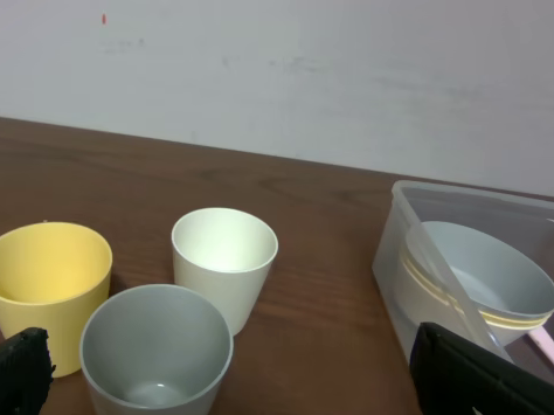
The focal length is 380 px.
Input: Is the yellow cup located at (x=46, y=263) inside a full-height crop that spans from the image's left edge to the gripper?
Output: yes
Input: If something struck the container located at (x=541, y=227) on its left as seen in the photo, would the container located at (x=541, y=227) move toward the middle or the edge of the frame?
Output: the edge
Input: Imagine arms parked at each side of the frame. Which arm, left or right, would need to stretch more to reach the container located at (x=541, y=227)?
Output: left
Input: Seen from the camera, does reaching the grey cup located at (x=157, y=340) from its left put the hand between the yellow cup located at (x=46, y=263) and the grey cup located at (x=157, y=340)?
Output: yes
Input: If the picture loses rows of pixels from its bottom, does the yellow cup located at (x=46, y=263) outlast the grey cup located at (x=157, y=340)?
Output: yes
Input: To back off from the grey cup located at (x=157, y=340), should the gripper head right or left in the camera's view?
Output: right
